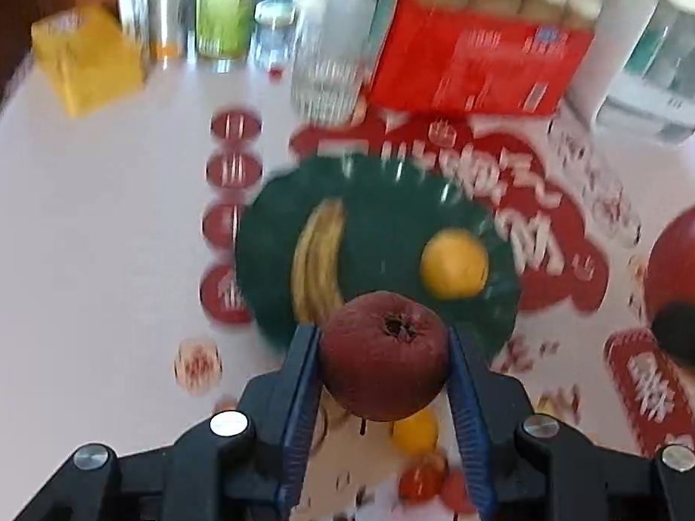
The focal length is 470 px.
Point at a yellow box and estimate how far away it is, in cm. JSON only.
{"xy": [87, 57], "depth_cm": 42.7}
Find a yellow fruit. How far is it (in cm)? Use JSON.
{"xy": [453, 258], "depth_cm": 36.0}
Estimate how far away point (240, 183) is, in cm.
42.7
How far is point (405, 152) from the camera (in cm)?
50.9
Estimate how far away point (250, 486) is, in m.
0.068
